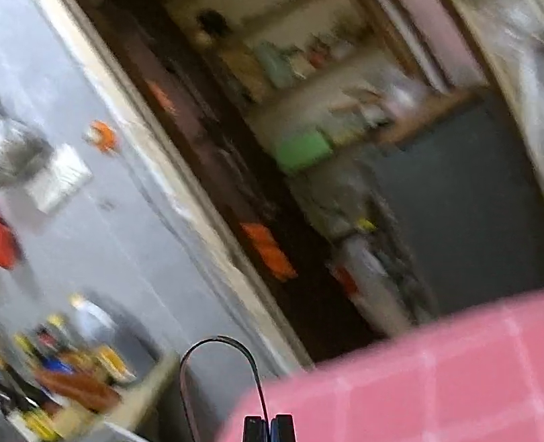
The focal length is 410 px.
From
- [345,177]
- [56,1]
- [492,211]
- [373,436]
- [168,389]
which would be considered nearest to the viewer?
[373,436]

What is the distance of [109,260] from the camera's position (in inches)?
34.97

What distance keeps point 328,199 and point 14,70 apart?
62.41 inches

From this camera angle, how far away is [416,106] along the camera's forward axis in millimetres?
1339

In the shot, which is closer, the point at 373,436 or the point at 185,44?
the point at 373,436

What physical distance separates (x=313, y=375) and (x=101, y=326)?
55.9 centimetres

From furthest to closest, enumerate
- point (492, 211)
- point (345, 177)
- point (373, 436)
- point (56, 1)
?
point (345, 177)
point (492, 211)
point (56, 1)
point (373, 436)

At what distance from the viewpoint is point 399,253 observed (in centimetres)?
176.4

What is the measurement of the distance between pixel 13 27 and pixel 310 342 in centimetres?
109.2

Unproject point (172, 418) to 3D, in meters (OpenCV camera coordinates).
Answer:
(-0.261, 0.504, 0.966)

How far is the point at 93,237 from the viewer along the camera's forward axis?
2.886 ft

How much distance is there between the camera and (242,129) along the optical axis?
1.72 m

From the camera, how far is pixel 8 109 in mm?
830

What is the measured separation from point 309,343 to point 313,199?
1.20 metres

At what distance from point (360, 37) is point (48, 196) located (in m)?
1.64

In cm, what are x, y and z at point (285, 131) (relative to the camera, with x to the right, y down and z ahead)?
(6.7, -45.9, 207.2)

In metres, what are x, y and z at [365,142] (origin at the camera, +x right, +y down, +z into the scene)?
(0.447, -0.392, 1.957)

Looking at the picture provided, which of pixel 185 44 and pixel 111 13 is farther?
pixel 185 44

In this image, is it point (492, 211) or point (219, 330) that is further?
point (492, 211)

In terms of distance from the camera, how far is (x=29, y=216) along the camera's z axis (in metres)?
0.89

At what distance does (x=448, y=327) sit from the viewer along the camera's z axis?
1.398 ft

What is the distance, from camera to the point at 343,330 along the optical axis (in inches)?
66.78

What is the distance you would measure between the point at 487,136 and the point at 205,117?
1.02 metres
